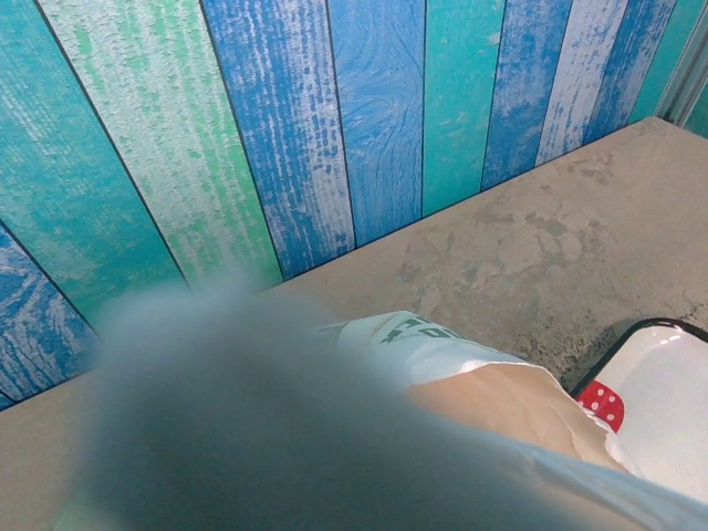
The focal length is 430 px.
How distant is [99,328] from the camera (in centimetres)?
41.2

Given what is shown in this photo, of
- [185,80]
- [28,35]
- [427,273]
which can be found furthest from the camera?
[427,273]

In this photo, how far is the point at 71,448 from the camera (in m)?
0.36

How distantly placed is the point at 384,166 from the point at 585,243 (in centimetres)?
23.9

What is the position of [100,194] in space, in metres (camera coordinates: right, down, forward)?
(-0.204, -0.057, 0.341)

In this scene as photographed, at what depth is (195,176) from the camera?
1.219ft

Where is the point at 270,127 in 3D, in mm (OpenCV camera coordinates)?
(-75, -121, 379)

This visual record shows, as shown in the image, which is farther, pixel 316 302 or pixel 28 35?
pixel 316 302

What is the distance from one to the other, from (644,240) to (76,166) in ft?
1.81

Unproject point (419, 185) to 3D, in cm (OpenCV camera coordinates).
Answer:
(7.5, -9.5, 51.1)

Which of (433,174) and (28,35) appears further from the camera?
(433,174)

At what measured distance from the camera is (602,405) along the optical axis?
34.8cm

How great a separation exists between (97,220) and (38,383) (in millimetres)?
189

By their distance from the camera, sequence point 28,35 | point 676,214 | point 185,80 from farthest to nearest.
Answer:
point 676,214, point 185,80, point 28,35

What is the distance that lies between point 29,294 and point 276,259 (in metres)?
0.22

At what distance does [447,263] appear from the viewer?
47.1cm

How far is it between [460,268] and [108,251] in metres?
0.34

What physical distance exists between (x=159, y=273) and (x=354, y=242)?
0.21m

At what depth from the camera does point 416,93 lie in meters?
0.43

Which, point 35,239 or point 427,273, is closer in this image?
point 35,239

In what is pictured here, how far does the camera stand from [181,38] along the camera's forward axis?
30.4 cm

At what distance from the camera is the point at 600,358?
382 millimetres

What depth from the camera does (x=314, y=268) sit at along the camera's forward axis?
1.655 ft
